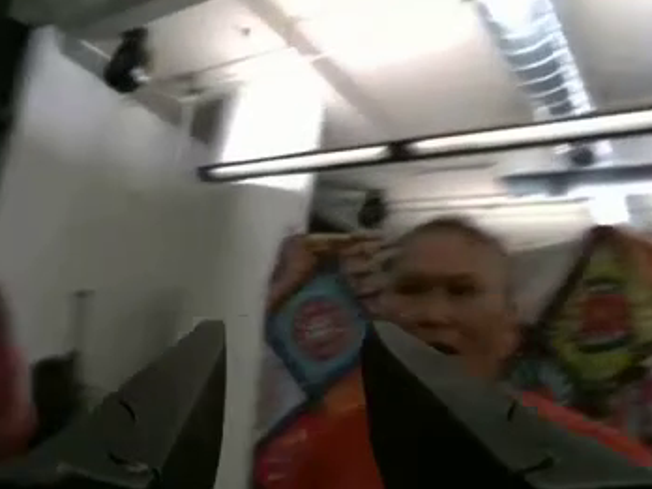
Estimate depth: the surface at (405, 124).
352.5 centimeters
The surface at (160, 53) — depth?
312.0 centimeters
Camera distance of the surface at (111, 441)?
6.1 centimeters
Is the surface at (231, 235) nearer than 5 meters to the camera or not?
Yes
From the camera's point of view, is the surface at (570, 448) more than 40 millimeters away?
Yes
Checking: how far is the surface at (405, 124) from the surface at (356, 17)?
90.8 centimeters
